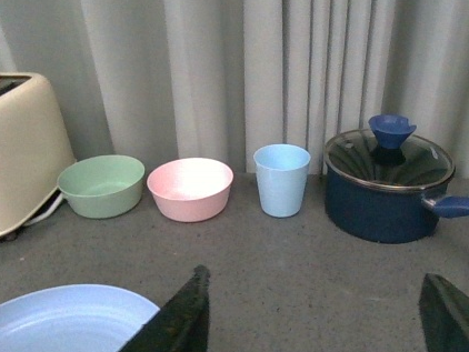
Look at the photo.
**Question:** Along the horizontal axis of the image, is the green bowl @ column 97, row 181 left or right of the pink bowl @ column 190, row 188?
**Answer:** Left.

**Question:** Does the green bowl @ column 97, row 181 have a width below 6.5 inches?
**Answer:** Yes.

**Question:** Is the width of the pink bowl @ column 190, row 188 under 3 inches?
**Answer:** No.

